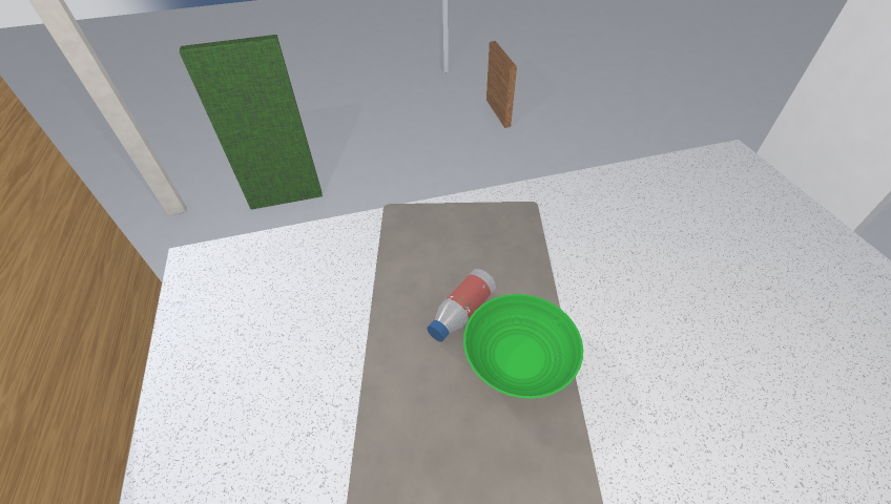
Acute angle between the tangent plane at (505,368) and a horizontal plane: 1 degree
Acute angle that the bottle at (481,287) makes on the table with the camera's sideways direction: 52 degrees
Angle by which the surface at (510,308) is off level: 53 degrees
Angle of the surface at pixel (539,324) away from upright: 50 degrees
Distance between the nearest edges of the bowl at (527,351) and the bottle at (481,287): 13 mm
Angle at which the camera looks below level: 48 degrees
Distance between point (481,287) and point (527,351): 113 mm
